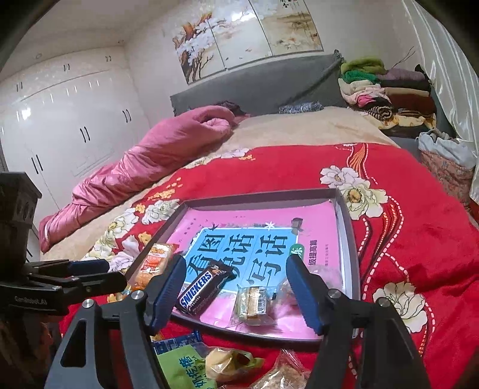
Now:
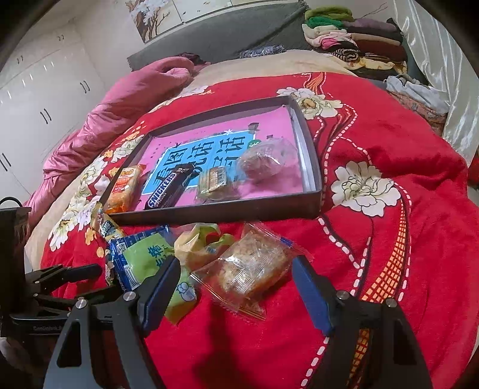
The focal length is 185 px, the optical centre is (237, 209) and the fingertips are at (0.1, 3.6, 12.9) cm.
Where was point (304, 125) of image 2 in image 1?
[351, 233]
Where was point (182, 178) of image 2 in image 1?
[218, 281]
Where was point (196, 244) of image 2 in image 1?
[228, 367]
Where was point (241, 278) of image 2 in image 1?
out of view
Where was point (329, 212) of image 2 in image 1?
[357, 349]
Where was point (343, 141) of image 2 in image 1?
[387, 259]
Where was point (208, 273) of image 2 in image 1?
out of view
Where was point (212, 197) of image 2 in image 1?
[249, 321]
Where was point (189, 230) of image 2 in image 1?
[221, 348]
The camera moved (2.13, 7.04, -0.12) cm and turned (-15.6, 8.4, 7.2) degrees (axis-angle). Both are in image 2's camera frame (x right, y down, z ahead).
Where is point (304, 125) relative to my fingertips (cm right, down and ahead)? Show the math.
Same point in image 1: (351, 233)
Lens distortion: too large to triangulate
Depth by eye ≈ 19.5 cm
Right of the camera ≈ 8.1 cm
Down from the camera ≈ -10.1 cm
From the fingertips = (right, down, depth) - fingertips = (8.1, -10.1, 19.5) - (0.1, 3.6, 12.9) = (8.0, -13.7, 6.6) cm
If I closed now, would that point be between the fingertips? no
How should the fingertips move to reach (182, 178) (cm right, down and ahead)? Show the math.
Same point in image 1: (218, 281)
Lens distortion: too large to triangulate
Depth by eye ≈ 22.1 cm
Right of the camera ≈ -6.9 cm
Down from the camera ≈ -3.8 cm
From the fingertips = (right, down, depth) - fingertips = (-6.9, -3.8, 22.1) - (0.1, 3.6, 12.9) = (-7.0, -7.4, 9.2) cm
If I closed now, would that point be between the fingertips? no
